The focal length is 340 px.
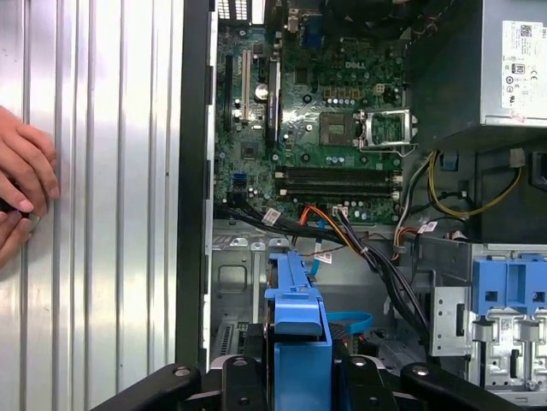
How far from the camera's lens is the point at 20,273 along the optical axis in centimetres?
42.7

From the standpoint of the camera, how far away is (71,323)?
1.417ft

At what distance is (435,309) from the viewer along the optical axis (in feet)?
0.950

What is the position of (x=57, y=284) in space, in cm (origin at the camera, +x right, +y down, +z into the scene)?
(-27.3, 9.6, 43.0)

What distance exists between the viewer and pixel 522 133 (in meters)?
0.320

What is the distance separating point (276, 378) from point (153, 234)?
351mm

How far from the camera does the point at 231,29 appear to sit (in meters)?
0.423

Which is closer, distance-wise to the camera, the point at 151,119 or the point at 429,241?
the point at 429,241

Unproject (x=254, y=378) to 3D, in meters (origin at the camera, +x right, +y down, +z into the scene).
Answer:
(-0.005, 0.050, 0.100)

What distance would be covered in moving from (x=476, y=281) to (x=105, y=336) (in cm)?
42.8

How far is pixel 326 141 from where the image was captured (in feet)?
1.405

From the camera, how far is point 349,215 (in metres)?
0.429

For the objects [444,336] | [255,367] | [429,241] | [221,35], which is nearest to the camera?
[255,367]

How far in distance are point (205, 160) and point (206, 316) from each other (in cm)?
12.5

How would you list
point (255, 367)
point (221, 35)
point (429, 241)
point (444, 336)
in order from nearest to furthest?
point (255, 367)
point (444, 336)
point (429, 241)
point (221, 35)

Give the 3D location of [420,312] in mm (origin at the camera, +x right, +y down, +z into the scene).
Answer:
(146, 102, 332)

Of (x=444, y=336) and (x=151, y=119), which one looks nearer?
(x=444, y=336)

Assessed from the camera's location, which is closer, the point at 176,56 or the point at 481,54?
the point at 481,54

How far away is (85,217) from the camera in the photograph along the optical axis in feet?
1.418

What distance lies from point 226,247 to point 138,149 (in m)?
0.230

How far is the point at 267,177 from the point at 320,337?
0.309m

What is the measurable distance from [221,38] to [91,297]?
369mm

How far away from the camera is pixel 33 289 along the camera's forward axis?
42.8 cm
